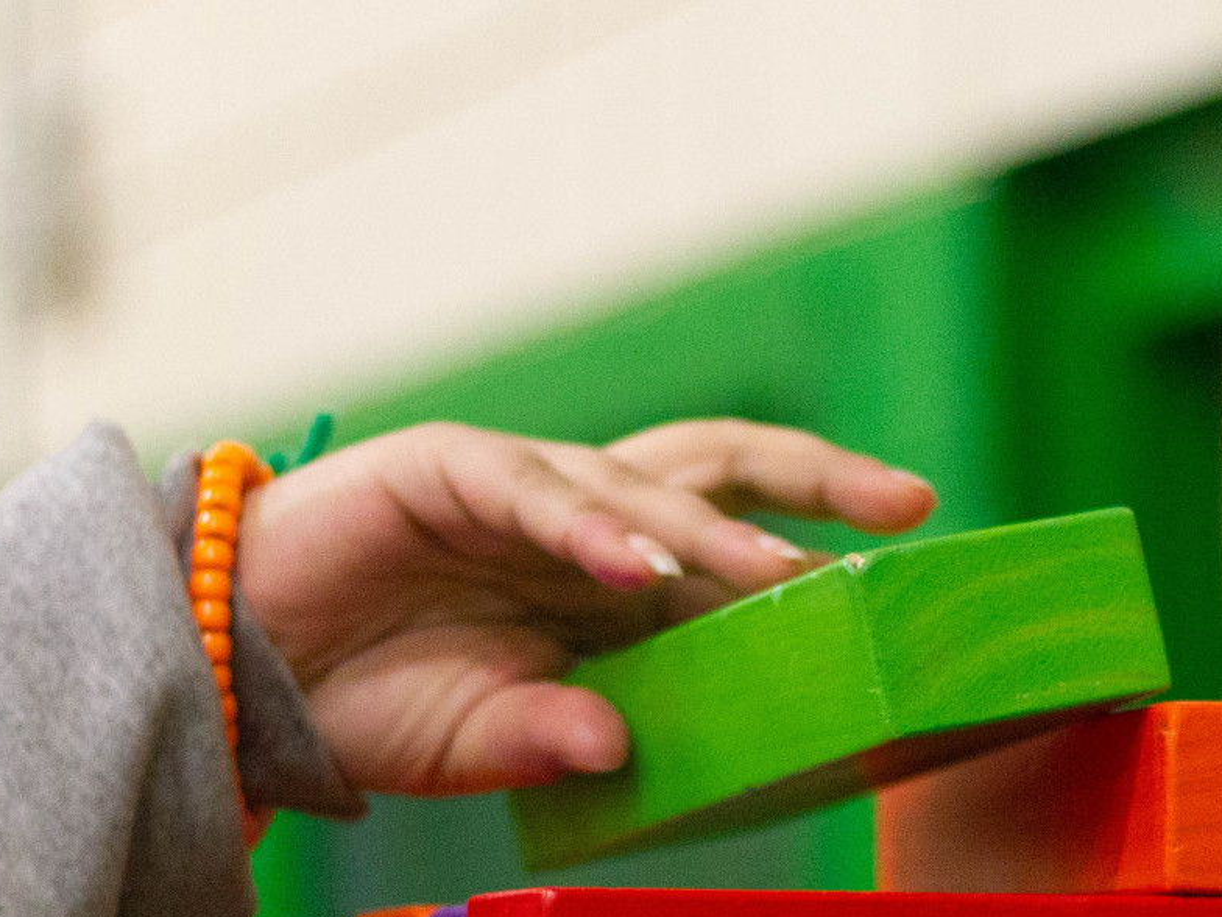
Q1. In the real world, how long is the orange beaded bracelet at [217, 560] (inches)?
A1. 2.5 inches.

